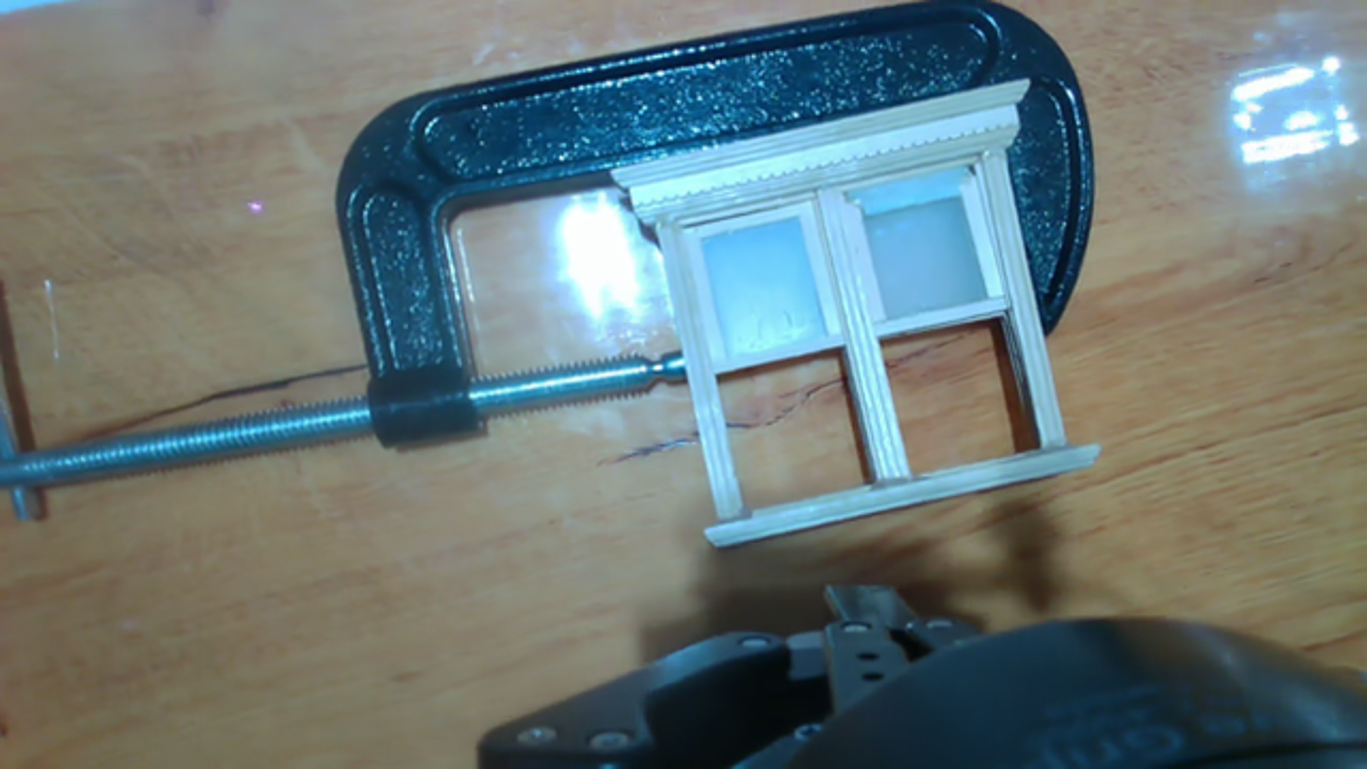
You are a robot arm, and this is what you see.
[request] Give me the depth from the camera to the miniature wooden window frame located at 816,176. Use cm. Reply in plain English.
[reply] The miniature wooden window frame located at 816,176 lies at roughly 37.2 cm from the camera.
